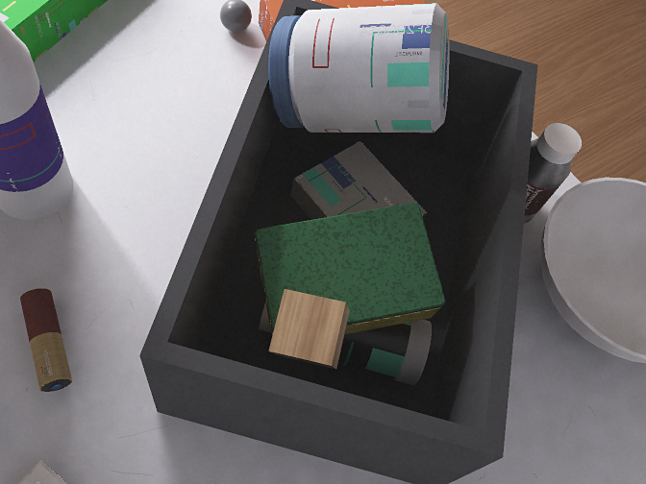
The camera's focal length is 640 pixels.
Depth reading at the bowl at pixel column 640, row 273? Use cm. Round it.
Answer:
Around 55 cm.
The ball at pixel column 236, row 15 is further than the battery at pixel column 45, row 340 by how much? Use cm. Round it.
Answer:
17 cm behind.
the depth at the point at column 462, row 456? Use cm. Round it.
Answer:
Approximately 36 cm.
At what distance from the camera does the sponge at pixel column 355, row 265 appear? Use cm. Round it.
Answer:
About 41 cm from the camera.
Which has the larger distance to the camera, the point at column 170, row 294 or the point at column 269, row 140?
Answer:
The more distant is the point at column 269, row 140.
